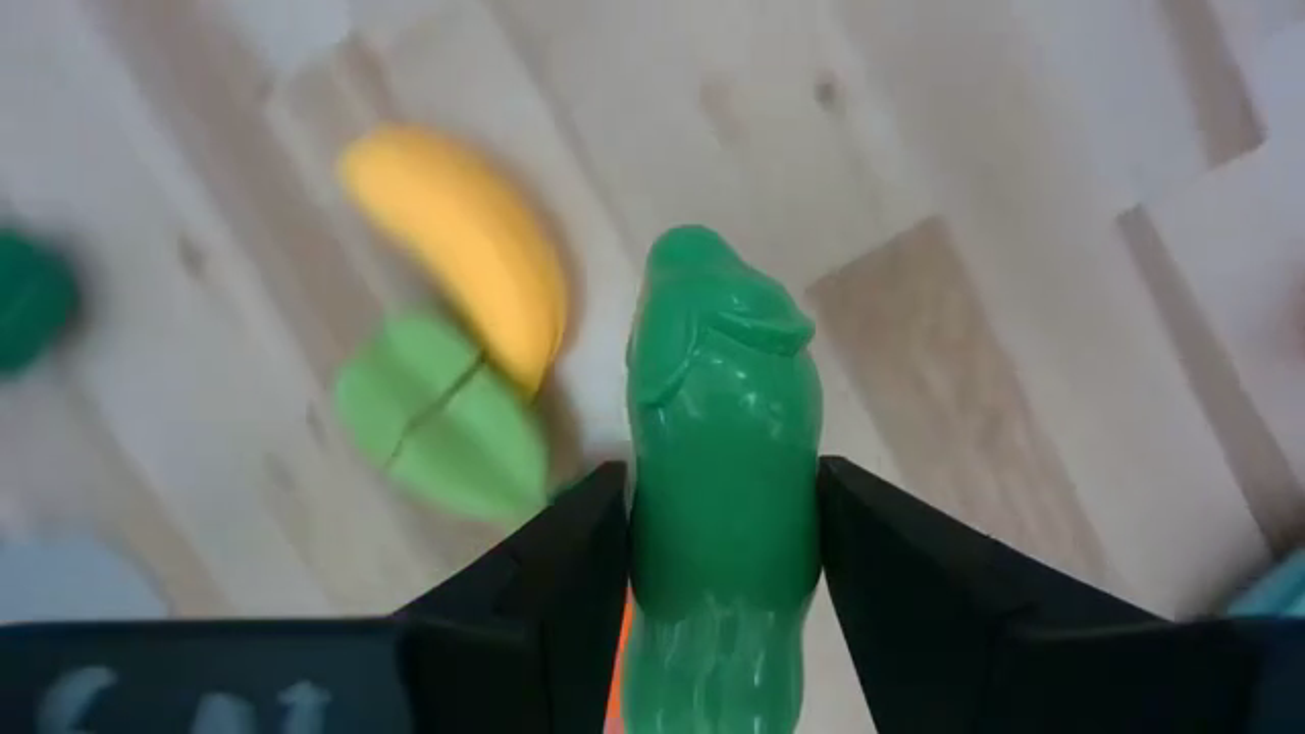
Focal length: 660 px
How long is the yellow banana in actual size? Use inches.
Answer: around 3.3 in
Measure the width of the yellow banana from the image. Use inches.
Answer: Around 1.4 in across.
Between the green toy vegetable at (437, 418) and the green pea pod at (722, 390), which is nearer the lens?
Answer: Going with the green pea pod.
